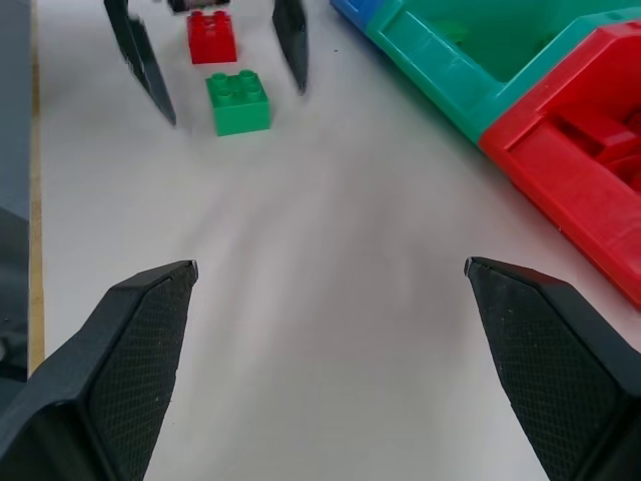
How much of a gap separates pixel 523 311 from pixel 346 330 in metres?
0.10

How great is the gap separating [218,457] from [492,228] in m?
0.17

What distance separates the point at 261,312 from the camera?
0.584ft

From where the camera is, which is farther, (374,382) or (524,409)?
(374,382)

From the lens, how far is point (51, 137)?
241 mm

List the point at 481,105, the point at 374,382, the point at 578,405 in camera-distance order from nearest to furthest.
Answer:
the point at 578,405 → the point at 374,382 → the point at 481,105

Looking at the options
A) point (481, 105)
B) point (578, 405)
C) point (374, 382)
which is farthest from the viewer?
point (481, 105)

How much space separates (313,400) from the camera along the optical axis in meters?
0.15

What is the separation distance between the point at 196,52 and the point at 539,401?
0.30 m

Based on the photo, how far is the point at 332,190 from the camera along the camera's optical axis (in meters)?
0.23

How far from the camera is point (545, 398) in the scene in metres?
0.07

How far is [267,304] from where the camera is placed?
0.18 m

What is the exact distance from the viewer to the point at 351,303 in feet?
0.59

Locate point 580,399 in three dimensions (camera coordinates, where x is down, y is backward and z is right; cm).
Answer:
(2.5, -6.2, 4.2)

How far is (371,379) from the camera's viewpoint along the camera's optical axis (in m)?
0.16

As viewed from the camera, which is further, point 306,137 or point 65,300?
point 306,137

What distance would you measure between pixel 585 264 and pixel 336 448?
14.9cm

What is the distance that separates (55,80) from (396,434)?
31.1cm

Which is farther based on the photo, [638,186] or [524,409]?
[638,186]

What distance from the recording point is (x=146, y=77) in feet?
0.68

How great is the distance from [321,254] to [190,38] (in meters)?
0.19

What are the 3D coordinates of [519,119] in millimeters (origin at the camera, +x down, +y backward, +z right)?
(-62, -201, 105)

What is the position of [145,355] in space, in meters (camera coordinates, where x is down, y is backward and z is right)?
(0.021, -0.072, -0.031)
